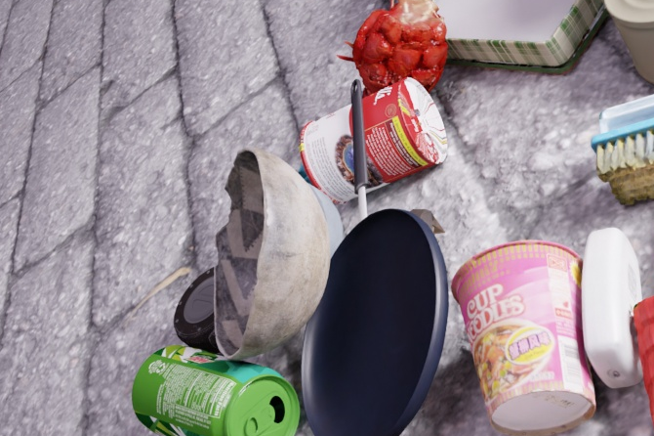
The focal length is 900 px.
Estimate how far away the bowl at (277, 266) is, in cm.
75.7
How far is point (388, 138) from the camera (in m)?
0.82
